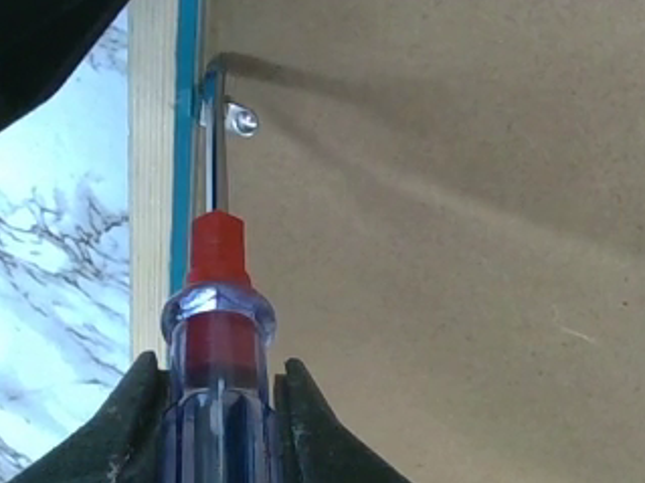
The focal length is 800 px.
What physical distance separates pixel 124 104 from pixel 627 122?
0.14 m

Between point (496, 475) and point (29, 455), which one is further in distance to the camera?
point (29, 455)

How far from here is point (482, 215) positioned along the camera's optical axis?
18.9 cm

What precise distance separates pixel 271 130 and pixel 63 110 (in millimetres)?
79

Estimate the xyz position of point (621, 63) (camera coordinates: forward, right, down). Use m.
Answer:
(0.163, 0.059, -0.035)

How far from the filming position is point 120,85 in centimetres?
23.1

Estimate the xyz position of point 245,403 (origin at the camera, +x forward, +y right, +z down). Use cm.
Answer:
(11.3, -1.1, 2.3)

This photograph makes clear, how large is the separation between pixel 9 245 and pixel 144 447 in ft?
0.69

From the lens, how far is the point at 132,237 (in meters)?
0.24

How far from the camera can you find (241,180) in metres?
0.22

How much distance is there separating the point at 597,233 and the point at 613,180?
0.01 meters

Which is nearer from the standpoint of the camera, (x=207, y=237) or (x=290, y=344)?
(x=207, y=237)

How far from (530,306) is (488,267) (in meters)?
0.01

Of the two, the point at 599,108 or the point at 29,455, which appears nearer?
the point at 599,108

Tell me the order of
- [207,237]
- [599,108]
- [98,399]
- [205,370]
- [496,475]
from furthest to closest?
[98,399] → [496,475] → [599,108] → [207,237] → [205,370]

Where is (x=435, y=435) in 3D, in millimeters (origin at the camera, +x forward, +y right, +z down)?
(222, 31, 54)

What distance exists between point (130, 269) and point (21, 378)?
0.10 metres

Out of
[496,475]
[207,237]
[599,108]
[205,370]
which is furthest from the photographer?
[496,475]

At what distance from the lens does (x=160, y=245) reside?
0.24 m

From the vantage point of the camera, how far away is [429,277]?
0.665 ft

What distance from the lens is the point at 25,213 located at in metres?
0.27

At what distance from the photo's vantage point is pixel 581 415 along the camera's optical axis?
200mm

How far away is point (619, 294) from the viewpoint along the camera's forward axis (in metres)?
0.18
